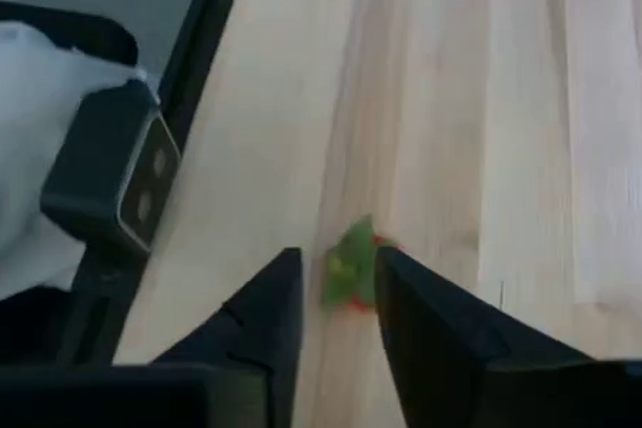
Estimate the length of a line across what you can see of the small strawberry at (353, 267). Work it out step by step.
True size ≈ 4.4 cm
Edge pixels: (340, 307), (371, 214)
Size in the image = sqrt((371 - 340)^2 + (307 - 214)^2) = 98 px
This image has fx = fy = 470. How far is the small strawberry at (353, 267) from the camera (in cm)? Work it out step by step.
Distance from the camera = focal length * true size / size in the image = 470 * 4.4 / 98 = 21.1 cm
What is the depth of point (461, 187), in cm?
22.0
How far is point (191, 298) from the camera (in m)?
0.186
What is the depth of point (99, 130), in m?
0.148
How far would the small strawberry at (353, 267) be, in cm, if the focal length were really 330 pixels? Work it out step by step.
Distance from the camera = focal length * true size / size in the image = 330 * 4.4 / 98 = 14.8 cm
